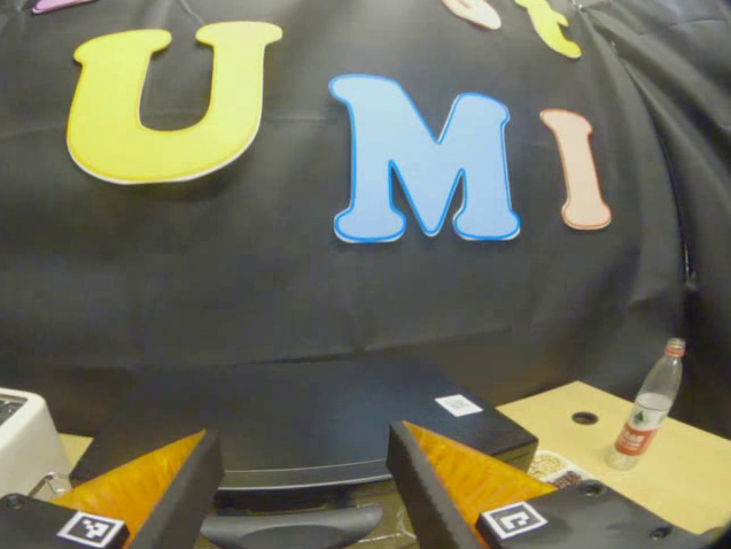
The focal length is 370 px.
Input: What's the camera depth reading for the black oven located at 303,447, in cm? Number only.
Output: 24.1
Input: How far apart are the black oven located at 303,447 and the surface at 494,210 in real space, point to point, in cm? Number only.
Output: 55.5
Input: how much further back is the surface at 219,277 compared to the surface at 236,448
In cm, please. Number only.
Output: 25.1
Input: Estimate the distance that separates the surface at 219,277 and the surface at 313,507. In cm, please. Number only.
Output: 37.6
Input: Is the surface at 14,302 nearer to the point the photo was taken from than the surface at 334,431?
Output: no
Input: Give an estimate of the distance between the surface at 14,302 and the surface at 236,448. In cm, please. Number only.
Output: 45.4
